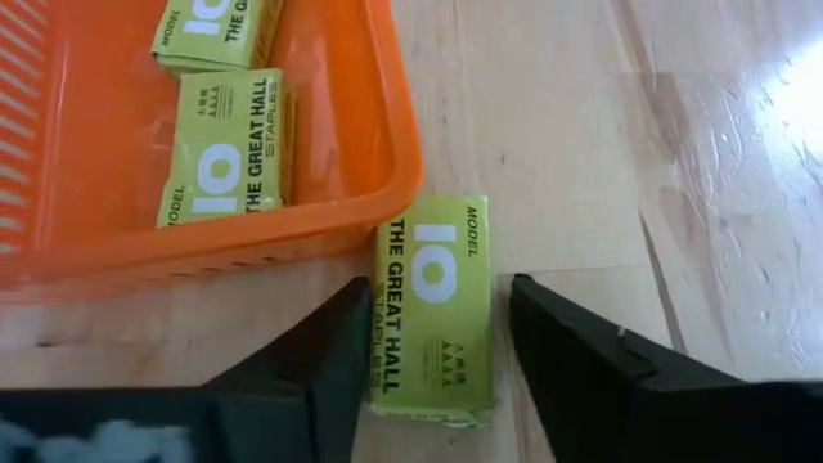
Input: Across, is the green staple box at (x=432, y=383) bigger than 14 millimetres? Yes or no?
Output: yes
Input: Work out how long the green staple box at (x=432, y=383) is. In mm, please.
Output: ~53 millimetres
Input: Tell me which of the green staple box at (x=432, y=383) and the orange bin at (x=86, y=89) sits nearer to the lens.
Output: the green staple box
